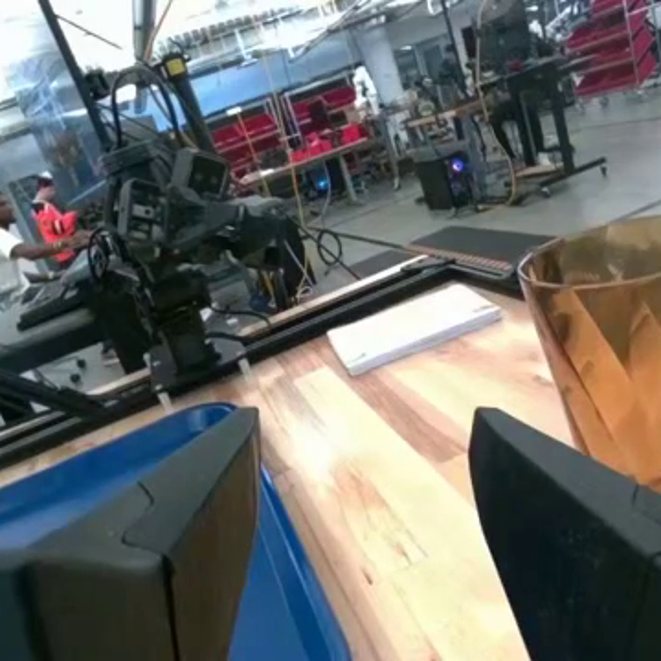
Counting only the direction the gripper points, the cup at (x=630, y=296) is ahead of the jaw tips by 13.1 centimeters.
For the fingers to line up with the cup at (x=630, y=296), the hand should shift 11.9 centimeters right.
